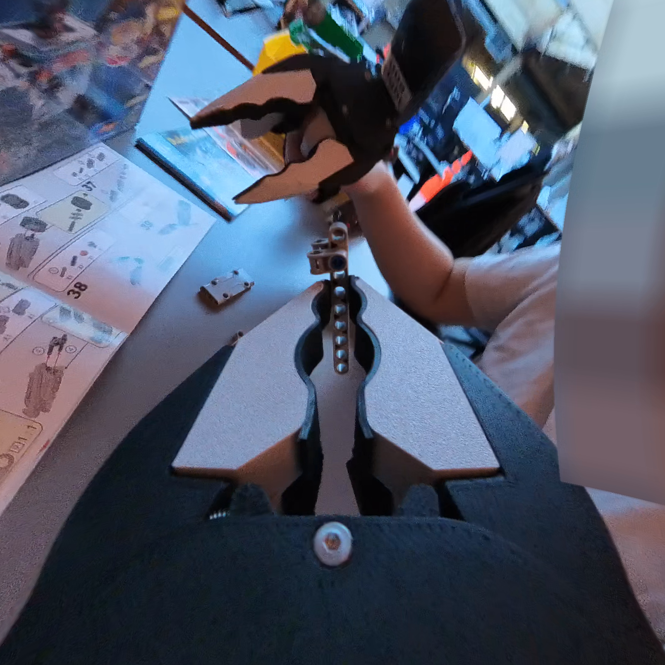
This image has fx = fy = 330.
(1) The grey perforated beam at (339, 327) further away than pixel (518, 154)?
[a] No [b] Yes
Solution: [a]
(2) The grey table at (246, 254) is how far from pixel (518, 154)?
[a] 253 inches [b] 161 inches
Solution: [b]
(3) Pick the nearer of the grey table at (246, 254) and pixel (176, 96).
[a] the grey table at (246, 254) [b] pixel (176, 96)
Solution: [a]
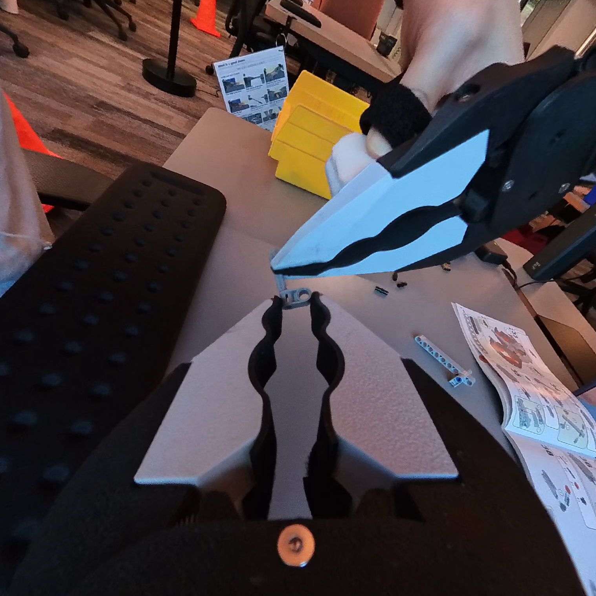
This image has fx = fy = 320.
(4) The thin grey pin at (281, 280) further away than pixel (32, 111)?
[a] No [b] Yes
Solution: [a]
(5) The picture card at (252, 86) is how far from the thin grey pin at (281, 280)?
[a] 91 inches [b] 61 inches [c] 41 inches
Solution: [b]
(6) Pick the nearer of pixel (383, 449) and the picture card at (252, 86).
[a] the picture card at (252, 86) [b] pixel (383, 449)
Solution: [b]
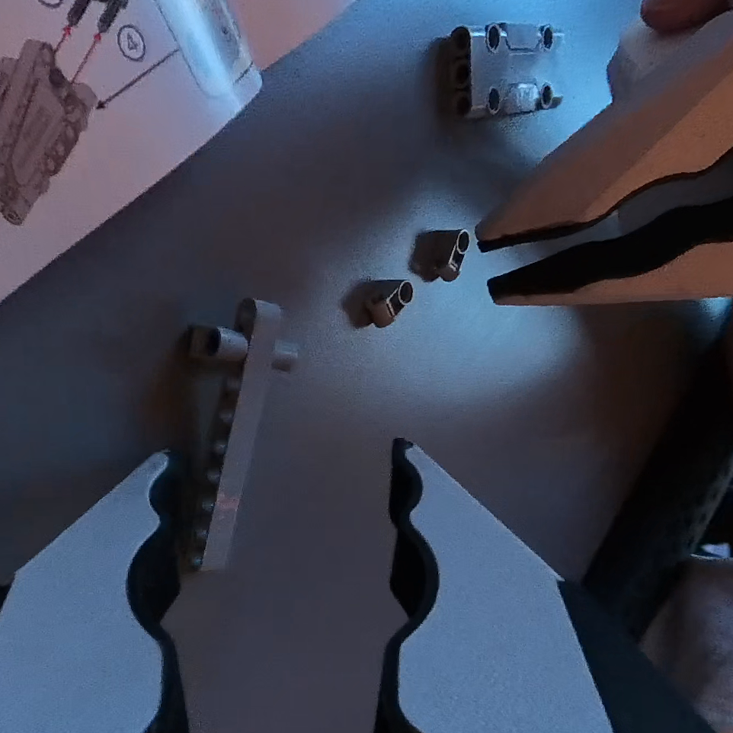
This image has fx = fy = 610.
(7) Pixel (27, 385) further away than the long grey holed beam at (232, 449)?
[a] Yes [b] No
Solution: [b]
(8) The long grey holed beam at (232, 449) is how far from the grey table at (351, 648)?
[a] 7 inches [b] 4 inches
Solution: [b]
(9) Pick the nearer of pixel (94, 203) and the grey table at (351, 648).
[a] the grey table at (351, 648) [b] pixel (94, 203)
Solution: [b]
